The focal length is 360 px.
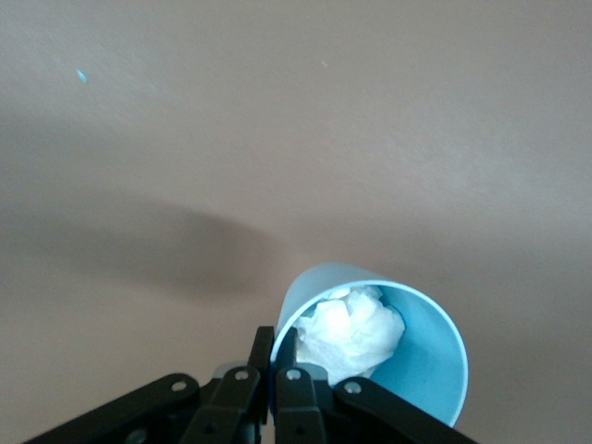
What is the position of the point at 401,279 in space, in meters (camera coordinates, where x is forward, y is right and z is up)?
(0.326, 0.094, -0.049)

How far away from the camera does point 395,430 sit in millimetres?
92

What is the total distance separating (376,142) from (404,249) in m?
0.097

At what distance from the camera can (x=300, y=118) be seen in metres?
0.287

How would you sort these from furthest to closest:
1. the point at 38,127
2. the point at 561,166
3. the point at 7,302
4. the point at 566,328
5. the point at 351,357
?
the point at 566,328 → the point at 561,166 → the point at 7,302 → the point at 38,127 → the point at 351,357

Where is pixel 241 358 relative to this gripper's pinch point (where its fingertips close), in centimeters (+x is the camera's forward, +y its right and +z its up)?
(16.1, -4.2, -5.8)

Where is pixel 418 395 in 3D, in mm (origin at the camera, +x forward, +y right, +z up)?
(164, 55, -78)

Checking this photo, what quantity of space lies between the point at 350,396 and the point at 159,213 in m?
0.233

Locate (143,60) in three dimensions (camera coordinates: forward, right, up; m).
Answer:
(0.266, -0.116, 0.124)

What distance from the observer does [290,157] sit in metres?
0.293

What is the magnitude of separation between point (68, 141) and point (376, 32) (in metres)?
0.253

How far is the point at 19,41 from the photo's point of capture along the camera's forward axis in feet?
0.838

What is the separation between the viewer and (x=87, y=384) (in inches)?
12.37

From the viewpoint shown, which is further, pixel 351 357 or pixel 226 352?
pixel 226 352

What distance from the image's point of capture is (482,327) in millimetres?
345

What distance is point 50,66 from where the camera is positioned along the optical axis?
26.0 centimetres

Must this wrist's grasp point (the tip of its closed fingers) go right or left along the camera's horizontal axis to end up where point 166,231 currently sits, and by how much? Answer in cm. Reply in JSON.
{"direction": "left", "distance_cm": 9.8}

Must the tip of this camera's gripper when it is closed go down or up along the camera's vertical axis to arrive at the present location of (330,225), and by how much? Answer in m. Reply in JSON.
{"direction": "up", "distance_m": 0.063}

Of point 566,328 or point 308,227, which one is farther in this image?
point 566,328

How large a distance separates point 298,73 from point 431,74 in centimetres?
10.9

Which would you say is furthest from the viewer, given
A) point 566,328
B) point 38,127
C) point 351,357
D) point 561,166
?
point 566,328

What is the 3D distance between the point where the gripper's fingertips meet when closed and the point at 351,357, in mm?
38

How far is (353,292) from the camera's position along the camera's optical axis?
181 mm

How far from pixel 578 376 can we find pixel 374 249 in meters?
0.265

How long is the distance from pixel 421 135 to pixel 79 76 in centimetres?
27.1

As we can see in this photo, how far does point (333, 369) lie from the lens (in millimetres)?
175

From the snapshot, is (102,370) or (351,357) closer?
(351,357)
